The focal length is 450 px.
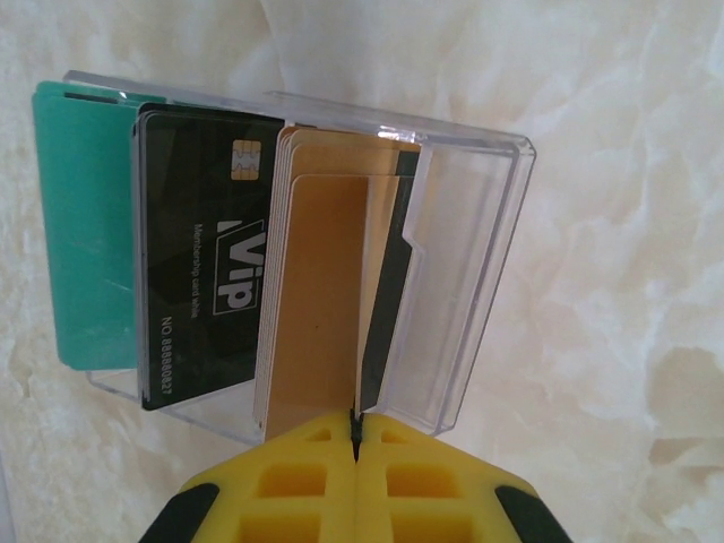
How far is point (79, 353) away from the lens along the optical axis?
141 millimetres

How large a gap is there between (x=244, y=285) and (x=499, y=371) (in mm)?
90

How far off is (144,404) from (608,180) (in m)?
0.15

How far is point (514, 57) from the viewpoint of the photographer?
12.5 cm

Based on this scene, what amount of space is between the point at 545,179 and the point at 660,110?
1.23 inches

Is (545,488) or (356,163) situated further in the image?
(545,488)

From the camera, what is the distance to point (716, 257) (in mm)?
115

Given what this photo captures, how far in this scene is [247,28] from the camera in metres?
0.16

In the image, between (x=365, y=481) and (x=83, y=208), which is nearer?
(x=365, y=481)

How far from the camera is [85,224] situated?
4.95 inches

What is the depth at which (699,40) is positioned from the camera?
0.347ft

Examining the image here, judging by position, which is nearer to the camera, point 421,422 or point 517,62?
point 517,62

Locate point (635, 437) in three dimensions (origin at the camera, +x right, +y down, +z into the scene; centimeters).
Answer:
(8.7, 5.0, 13.6)

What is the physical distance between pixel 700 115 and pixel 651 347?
63 millimetres

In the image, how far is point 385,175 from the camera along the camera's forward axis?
11.7 centimetres

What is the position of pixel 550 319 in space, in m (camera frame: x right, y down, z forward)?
(0.061, 0.014, 0.139)

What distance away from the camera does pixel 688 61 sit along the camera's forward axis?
4.24 inches

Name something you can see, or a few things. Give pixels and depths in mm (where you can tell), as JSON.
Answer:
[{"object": "clear rigid plastic stand", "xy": [481, 238]}, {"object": "teal card", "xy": [85, 226], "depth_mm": 126}, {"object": "thin orange-brown card", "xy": [322, 307], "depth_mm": 119}, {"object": "glossy black card", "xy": [205, 260], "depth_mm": 127}]
